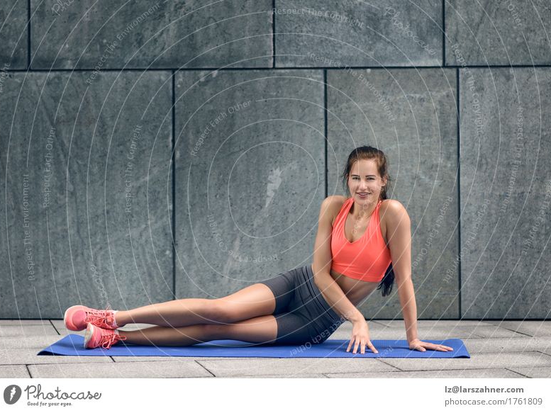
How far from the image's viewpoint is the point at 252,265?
23.9 ft

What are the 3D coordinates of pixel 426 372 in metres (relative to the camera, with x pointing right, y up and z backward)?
(0.86, -0.94, -4.39)

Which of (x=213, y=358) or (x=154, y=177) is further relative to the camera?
(x=154, y=177)

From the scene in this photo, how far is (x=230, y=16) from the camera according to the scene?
730cm

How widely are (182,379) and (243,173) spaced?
11.3 ft

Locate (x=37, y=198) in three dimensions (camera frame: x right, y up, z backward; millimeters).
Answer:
(-2250, 74, -7290)

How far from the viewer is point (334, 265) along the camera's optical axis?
529 cm

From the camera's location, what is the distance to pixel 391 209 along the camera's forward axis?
506 centimetres

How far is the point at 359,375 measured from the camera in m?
4.30

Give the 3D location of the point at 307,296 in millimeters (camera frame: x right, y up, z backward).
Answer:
(219, -619, -5298)

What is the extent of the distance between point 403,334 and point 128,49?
144 inches

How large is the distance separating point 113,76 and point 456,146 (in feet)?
10.8

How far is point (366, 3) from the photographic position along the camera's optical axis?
23.9 feet

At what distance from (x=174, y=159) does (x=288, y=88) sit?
127 centimetres

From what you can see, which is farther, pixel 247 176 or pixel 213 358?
pixel 247 176

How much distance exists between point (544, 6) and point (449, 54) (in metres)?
1.00

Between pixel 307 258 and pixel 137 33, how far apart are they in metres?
2.67

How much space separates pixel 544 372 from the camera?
174 inches

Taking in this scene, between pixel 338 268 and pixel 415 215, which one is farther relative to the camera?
pixel 415 215

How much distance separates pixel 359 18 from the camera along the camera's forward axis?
23.9ft

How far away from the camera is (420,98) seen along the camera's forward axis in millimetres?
7254
